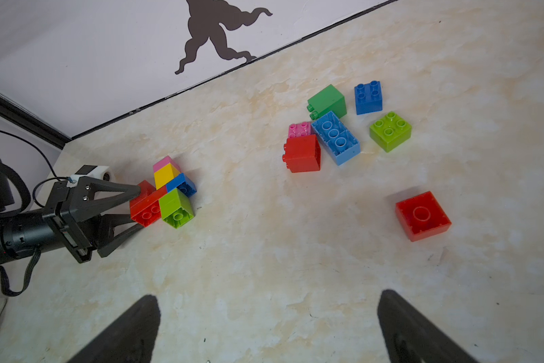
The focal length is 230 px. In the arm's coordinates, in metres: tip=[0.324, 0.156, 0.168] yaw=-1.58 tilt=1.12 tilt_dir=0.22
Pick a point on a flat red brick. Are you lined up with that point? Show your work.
Flat red brick: at (423, 216)
Spot straight below the gripper: (339, 328)
Gap right in the image ≈ 0.093 m
Gap up in the image ≈ 0.079 m
Image right, in the arm's axes = (cos(yaw), sin(yaw)) = (cos(-1.58), sin(-1.58)) = (-0.009, -1.000)
Image up, in the arm's axes = (-sin(yaw), cos(yaw)) = (1.000, -0.009)
Move = gap right × image right + gap up × image up = 0.093 × (-0.009, -1.000) + 0.079 × (1.000, -0.009) = (0.078, -0.094) m
Target = tip + move = (0.324, 0.156) + (0.078, -0.094) = (0.402, 0.062) m
Distance to move = √(0.078² + (-0.094)²) = 0.122 m
Lined up (within 0.02 m)? 0.122 ≥ 0.02, so no
